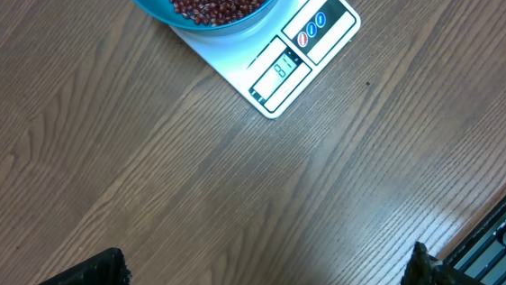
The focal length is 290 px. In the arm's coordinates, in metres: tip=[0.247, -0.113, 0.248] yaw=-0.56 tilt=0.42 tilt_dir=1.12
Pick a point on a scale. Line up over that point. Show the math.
Scale: pixel (270, 53)
Where the gripper would land: (279, 181)
Error right in the picture ≈ -0.011 m
Error up in the picture ≈ 0.145 m
Picture right, in the arm's axes = (cos(yaw), sin(yaw)) = (cos(-0.56), sin(-0.56)) = (0.847, -0.531)
Picture up, in the arm's axes = (-sin(yaw), cos(yaw)) = (0.531, 0.847)
Move = error right × picture right + error up × picture up = -0.011 × (0.847, -0.531) + 0.145 × (0.531, 0.847) = (0.068, 0.129) m
Goal = tip + move = (0.247, -0.113) + (0.068, 0.129) = (0.315, 0.016) m
Length of the move = √(0.068² + 0.129²) = 0.146 m
Lined up to begin with (within 0.02 m)? 0.146 ≥ 0.02, so no
